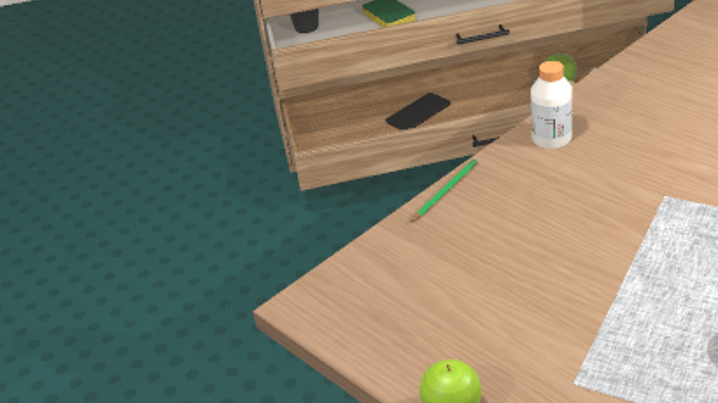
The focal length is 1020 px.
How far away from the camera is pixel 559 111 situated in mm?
1305

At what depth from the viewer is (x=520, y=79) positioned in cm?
245.3

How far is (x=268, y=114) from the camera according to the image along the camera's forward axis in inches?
105.37

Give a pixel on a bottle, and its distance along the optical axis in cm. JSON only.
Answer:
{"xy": [550, 107], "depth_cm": 130.1}

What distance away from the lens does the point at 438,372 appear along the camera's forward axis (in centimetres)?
97.5

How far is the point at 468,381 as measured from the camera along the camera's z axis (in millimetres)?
968
